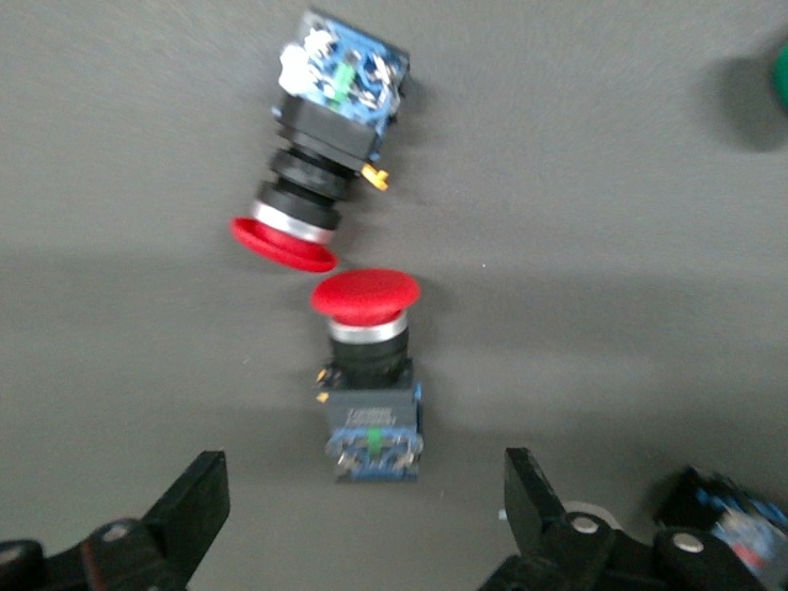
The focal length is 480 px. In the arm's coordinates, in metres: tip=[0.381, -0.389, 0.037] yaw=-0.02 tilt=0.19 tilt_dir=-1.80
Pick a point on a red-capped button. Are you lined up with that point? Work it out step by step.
Red-capped button: at (365, 296)
Going straight down, the gripper lands at: (373, 446)
Offset right in the image ≈ -0.001 m
Offset up in the image ≈ 0.060 m
Image right, in the arm's axes = (cos(yaw), sin(yaw)) = (cos(-0.02), sin(-0.02)) = (1.000, -0.020)
Image up, in the arm's axes = (-sin(yaw), cos(yaw)) = (0.020, 1.000)
Move = offset right * image right + offset up * image up = -0.001 * (1.000, -0.020) + 0.060 * (0.020, 1.000) = (0.000, 0.060) m
Goal = tip + move = (0.381, -0.389) + (0.000, 0.060) = (0.381, -0.329) m
Distance to move = sqrt(0.000^2 + 0.060^2) = 0.060 m
Lined up (within 0.02 m)? 0.060 >= 0.02, so no
